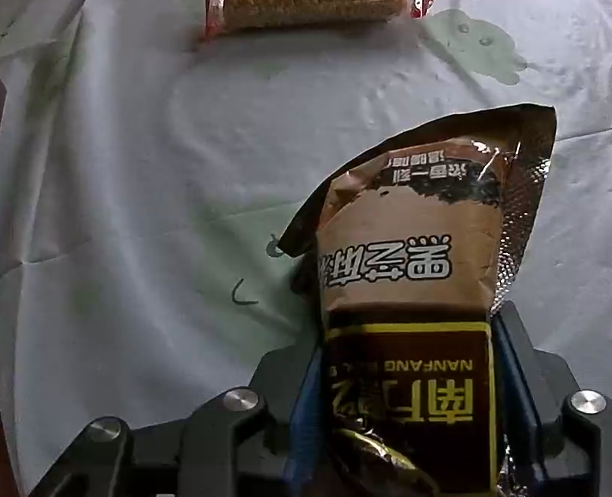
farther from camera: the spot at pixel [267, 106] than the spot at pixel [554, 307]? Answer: Yes
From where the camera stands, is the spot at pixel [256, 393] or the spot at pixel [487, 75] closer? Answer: The spot at pixel [256, 393]
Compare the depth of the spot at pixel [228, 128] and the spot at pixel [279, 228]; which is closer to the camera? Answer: The spot at pixel [279, 228]
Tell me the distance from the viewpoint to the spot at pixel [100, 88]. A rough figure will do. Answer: Around 20 cm
